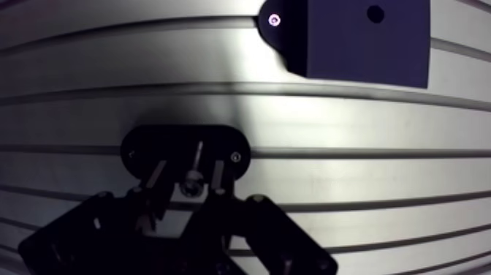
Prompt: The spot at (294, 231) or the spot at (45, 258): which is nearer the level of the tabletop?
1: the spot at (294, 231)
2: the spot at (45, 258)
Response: 1

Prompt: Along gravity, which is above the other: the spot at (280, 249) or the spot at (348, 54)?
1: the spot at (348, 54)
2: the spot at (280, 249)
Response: 2

